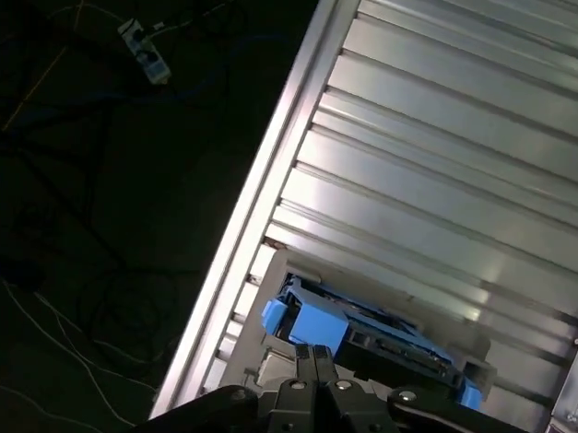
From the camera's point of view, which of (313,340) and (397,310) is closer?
(313,340)

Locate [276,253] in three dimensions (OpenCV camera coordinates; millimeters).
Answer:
(-12, 35, 344)

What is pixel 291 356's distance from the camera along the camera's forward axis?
32.6 cm

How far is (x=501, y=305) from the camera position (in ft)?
1.113

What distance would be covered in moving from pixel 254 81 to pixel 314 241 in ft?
3.270

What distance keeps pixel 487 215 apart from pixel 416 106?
124 mm

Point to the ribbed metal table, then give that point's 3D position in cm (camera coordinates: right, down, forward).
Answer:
(436,162), at (14.1, -5.1, 34.8)

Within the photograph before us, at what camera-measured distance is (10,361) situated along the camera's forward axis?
1.222 meters

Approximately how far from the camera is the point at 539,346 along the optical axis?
0.336m

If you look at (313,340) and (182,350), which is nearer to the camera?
(313,340)

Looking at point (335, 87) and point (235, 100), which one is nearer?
point (335, 87)

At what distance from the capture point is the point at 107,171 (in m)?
1.211

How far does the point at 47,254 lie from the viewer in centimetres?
121.4

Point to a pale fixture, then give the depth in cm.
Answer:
(267,272), 34.3 cm

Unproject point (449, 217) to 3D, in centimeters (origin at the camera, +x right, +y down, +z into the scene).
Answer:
(15.2, 0.1, 34.5)

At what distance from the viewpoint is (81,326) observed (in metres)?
1.207

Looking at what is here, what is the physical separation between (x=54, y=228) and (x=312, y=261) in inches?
46.70

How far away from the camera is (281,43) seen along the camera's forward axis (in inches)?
48.03

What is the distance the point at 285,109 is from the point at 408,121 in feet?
0.393
